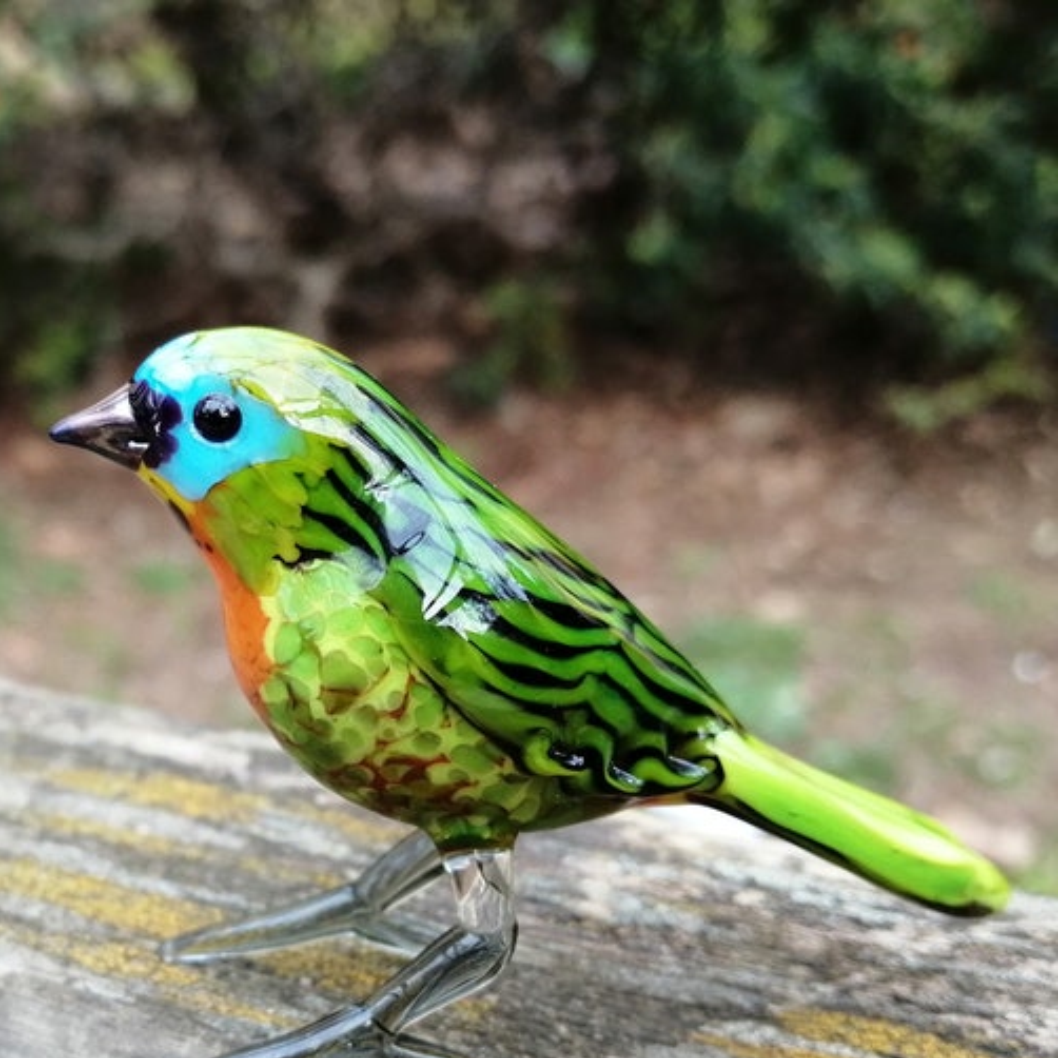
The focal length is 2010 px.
Of point (378, 833) and the glass bird figurine at (439, 692), the camera is farther from point (378, 833).
The camera sees point (87, 930) at a depth of 9 inches.
From the lens, point (87, 850) is about 9 inches away.
In this image, the depth of point (138, 871) is roughly 9 inches.
